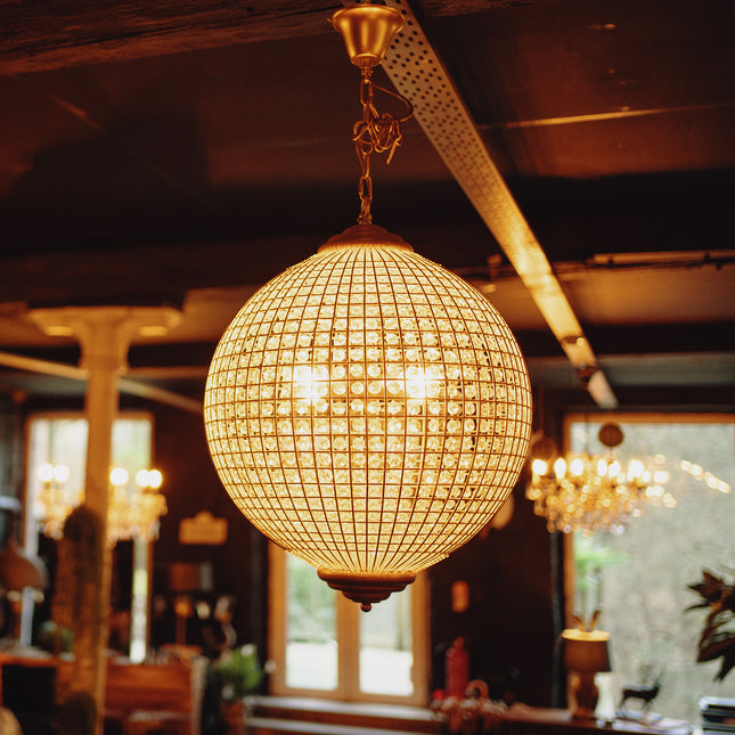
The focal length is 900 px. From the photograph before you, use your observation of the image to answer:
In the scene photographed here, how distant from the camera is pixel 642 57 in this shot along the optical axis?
9.09 feet

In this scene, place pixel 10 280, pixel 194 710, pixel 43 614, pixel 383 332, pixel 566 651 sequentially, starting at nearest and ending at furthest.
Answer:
pixel 383 332, pixel 10 280, pixel 566 651, pixel 194 710, pixel 43 614

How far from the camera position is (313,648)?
10250 mm

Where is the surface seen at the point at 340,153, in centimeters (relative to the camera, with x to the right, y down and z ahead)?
(-11, -87, 362)

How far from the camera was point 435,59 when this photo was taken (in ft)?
6.82

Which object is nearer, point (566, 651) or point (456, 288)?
point (456, 288)

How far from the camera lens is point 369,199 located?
74.8 inches

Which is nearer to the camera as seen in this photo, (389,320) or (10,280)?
(389,320)

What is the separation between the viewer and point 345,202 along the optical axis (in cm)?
423

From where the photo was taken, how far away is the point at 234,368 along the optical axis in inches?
62.1

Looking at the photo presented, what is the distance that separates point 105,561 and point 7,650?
15.3 ft

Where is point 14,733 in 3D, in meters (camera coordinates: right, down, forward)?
(-2.35, 2.43, 5.96)

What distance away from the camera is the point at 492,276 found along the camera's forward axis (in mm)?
4086

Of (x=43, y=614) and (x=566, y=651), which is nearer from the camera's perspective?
(x=566, y=651)

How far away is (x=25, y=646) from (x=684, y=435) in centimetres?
795

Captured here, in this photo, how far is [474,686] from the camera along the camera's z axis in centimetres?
856

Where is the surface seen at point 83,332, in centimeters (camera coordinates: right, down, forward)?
(-183, -23, 577)

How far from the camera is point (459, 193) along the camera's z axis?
4.06 metres

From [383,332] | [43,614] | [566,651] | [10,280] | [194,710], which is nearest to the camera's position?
[383,332]

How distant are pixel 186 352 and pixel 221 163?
15.3 feet

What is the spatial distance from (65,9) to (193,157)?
1734 mm

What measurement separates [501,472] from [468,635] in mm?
8469

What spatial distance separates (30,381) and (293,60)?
28.2ft
